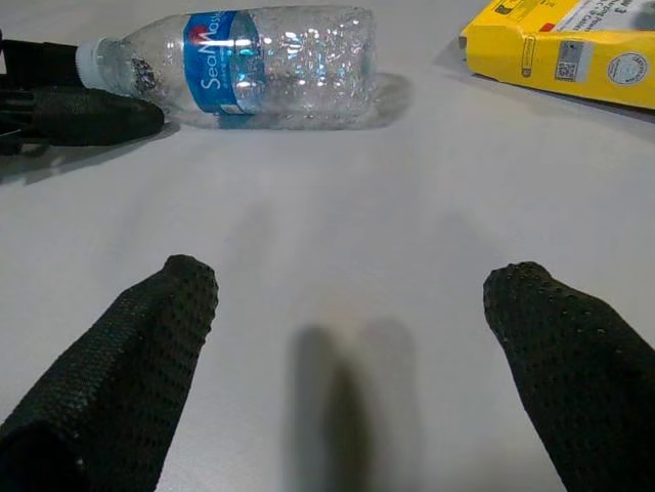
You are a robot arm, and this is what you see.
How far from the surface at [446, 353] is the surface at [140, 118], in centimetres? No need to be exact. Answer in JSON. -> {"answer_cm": 19}
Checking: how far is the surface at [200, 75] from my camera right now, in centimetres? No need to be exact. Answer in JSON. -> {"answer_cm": 19}
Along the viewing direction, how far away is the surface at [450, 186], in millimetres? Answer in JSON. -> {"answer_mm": 178}
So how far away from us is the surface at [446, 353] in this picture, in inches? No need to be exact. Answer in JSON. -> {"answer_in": 5}
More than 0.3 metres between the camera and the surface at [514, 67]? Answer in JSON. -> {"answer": false}
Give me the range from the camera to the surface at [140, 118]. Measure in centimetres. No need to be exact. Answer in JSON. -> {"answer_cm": 21}
